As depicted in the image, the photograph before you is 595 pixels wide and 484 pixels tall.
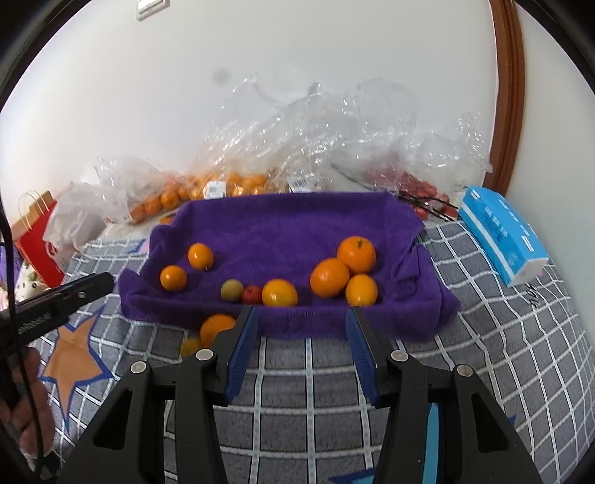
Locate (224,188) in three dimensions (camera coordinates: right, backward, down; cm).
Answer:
(-13.8, -38.4, -11.6)

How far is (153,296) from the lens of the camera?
21.9 centimetres

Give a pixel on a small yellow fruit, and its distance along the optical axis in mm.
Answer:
(190, 345), 180 mm

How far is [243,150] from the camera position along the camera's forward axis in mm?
378

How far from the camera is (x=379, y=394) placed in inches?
2.44

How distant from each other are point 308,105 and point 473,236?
1.164 feet

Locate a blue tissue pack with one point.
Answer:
(502, 235)

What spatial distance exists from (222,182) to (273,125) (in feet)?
0.460

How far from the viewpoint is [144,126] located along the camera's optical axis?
1.247 feet

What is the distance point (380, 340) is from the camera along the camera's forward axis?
0.279ft

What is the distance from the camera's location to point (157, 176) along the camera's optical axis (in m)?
0.364

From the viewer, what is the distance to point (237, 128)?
1.166 feet

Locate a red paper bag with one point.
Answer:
[37, 238]

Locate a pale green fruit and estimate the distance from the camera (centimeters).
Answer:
(231, 289), 22.5 centimeters

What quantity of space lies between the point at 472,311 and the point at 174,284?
13.40 inches

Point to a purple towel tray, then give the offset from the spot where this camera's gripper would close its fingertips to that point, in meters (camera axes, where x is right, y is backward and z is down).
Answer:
[283, 223], offset (-0.029, -0.208, -0.080)

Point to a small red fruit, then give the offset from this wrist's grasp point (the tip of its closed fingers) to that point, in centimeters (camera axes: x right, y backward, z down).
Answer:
[252, 295], offset (-5.0, -9.1, 0.5)

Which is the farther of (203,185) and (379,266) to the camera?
(203,185)

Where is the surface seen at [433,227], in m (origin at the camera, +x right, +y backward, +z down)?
(0.199, -0.304, -0.039)

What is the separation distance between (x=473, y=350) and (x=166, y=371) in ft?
0.797

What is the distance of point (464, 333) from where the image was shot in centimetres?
18.1

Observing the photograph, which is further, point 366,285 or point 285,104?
point 285,104

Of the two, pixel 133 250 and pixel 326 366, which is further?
pixel 133 250
